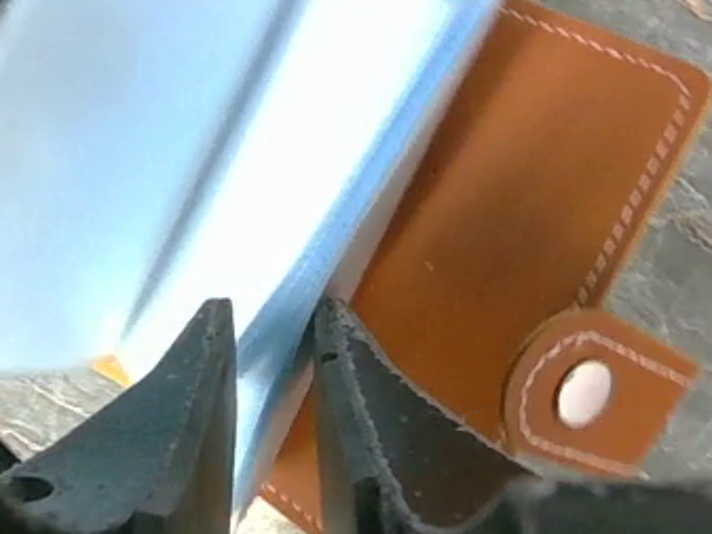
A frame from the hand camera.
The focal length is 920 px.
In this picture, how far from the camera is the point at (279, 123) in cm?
15.5 cm

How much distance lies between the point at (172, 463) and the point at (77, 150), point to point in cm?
7.4 cm

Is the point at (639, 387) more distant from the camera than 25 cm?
No

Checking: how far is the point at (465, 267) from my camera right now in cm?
15.3 cm

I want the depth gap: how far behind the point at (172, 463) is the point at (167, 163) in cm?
6.9 cm

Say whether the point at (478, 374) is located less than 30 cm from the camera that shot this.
Yes

